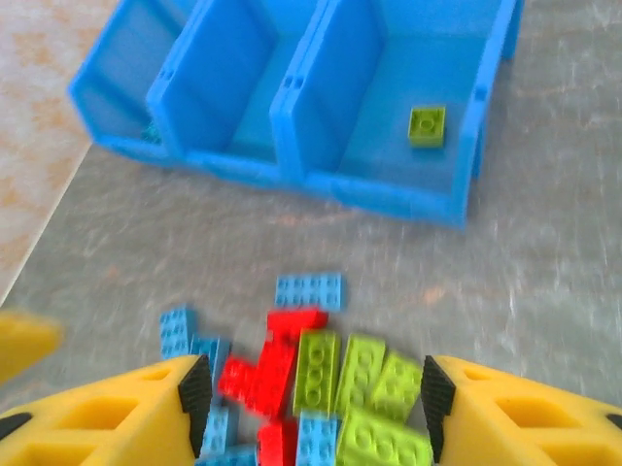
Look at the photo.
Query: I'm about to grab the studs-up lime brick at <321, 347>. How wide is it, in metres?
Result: approx. 0.034 metres
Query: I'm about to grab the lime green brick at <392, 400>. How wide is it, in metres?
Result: approx. 0.031 metres
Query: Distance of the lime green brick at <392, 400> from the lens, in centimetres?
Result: approx. 29.1 centimetres
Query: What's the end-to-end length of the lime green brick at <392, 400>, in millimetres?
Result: approx. 46 millimetres
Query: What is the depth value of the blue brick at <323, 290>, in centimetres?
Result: approx. 34.2 centimetres
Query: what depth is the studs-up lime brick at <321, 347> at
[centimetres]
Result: approx. 32.3 centimetres
